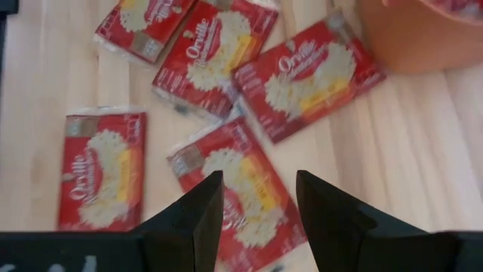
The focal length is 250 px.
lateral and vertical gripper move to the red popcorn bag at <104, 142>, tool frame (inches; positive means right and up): [-7.0, -2.2]
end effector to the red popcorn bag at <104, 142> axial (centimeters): 18.2
